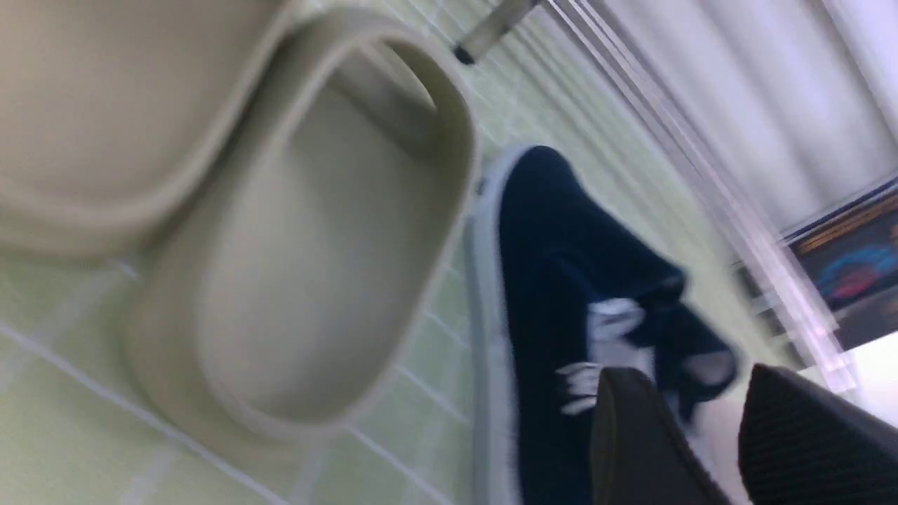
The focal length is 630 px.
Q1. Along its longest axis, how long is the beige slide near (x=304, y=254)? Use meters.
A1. 0.162 m

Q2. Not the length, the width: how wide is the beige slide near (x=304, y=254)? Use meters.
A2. 0.087 m

